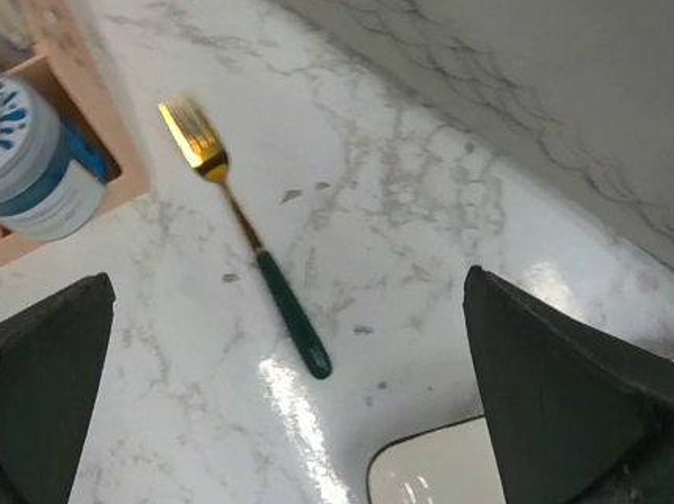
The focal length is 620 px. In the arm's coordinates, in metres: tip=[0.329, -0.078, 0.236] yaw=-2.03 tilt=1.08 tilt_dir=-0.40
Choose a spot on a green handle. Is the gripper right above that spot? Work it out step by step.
Green handle: at (312, 352)
Spot straight below the gripper: (335, 313)
Gap right in the image ≈ -0.012 m
Gap up in the image ≈ -0.023 m
Image right, in the arm's axes = (cos(yaw), sin(yaw)) = (cos(-2.03), sin(-2.03)) = (-0.443, -0.896)
Image up, in the arm's axes = (-sin(yaw), cos(yaw)) = (0.896, -0.443)
Move = gap right · image right + gap up · image up = -0.012 · (-0.443, -0.896) + (-0.023) · (0.896, -0.443) = (-0.015, 0.021) m
Target = tip + move = (0.329, -0.078) + (-0.015, 0.021) = (0.314, -0.057) m
Distance to move = √((-0.015)² + 0.021²) = 0.026 m
Lined up (within 0.02 m)? 0.026 ≥ 0.02, so no
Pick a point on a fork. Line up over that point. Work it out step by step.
Fork: at (198, 141)
Spot straight below the gripper: (335, 313)
Gap right in the image ≈ -0.082 m
Gap up in the image ≈ 0.105 m
Image right, in the arm's axes = (cos(yaw), sin(yaw)) = (cos(-2.03), sin(-2.03)) = (-0.443, -0.896)
Image up, in the arm's axes = (-sin(yaw), cos(yaw)) = (0.896, -0.443)
Move = gap right · image right + gap up · image up = -0.082 · (-0.443, -0.896) + 0.105 · (0.896, -0.443) = (0.130, 0.027) m
Target = tip + move = (0.329, -0.078) + (0.130, 0.027) = (0.459, -0.051) m
Distance to move = √(0.130² + 0.027²) = 0.133 m
Already lined up (within 0.02 m)? 0.133 ≥ 0.02, so no
